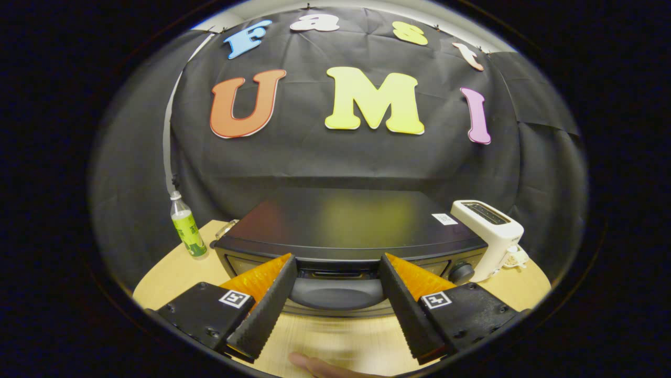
**Guess how far the black toaster oven located at (x=340, y=220) is from the lens.**
217 millimeters

**Work out how far the curved door handle located at (x=335, y=294) is from the camera's viewpoint.**
121 millimeters

**Say the depth of pixel (x=203, y=263).**
303 millimeters

**I want to know how far the black toaster oven located at (x=340, y=220) is from pixel (x=239, y=85).**
668 millimeters

**Which of these two is further from the camera: pixel (x=239, y=85), pixel (x=314, y=313)?**
Pixel (x=239, y=85)

**Depth-wise, which is further back, pixel (x=236, y=125) or pixel (x=476, y=199)?**
Pixel (x=476, y=199)

**Of the two, pixel (x=356, y=179) and pixel (x=334, y=299), which is closest to the camera?**
Pixel (x=334, y=299)

